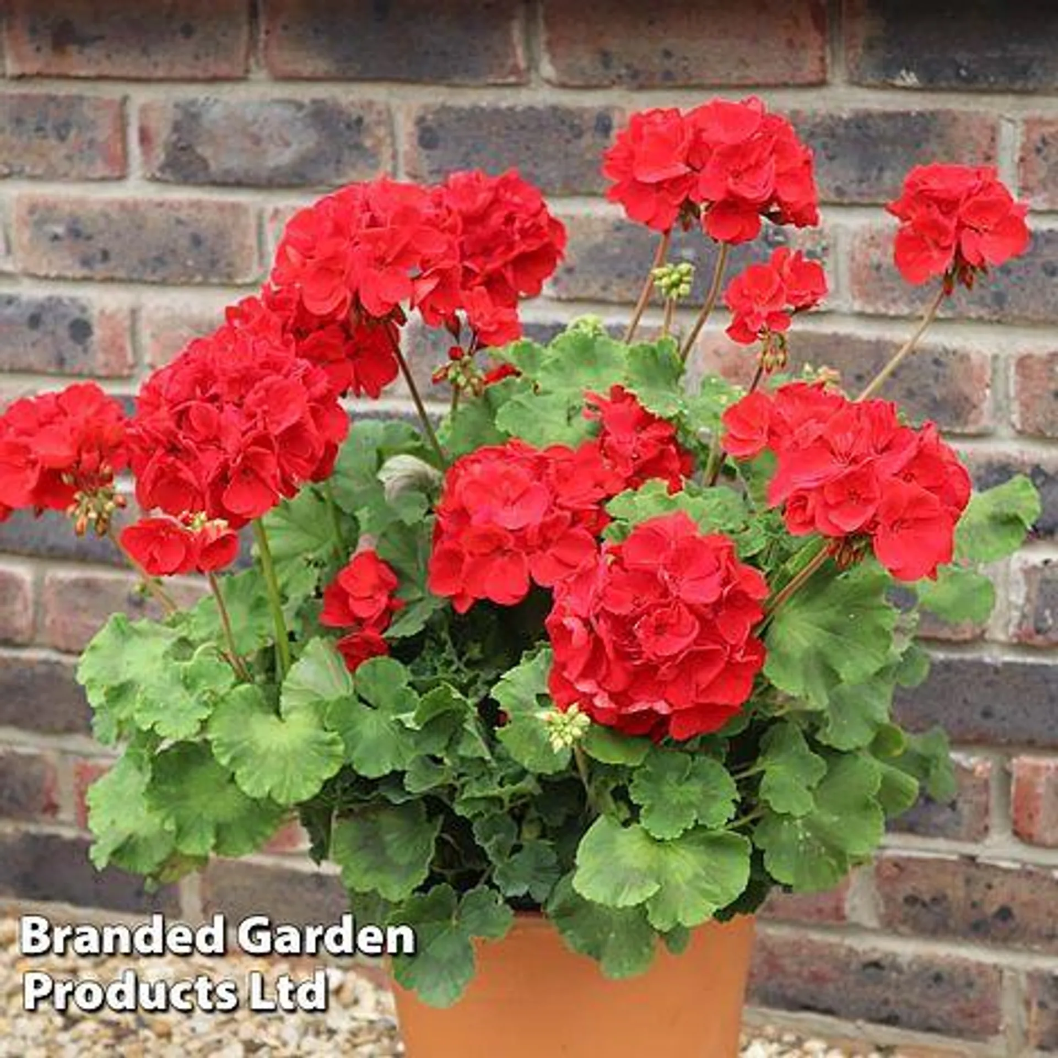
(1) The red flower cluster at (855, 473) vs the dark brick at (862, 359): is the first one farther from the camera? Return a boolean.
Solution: false
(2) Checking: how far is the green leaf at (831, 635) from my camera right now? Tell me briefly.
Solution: Roughly 1.95 m.
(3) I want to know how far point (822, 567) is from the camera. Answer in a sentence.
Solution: That's 1.97 m.
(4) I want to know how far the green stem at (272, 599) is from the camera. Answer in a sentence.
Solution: It's about 2.02 m away.
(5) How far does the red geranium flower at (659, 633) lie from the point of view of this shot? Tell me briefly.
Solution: Maybe 1.84 m.
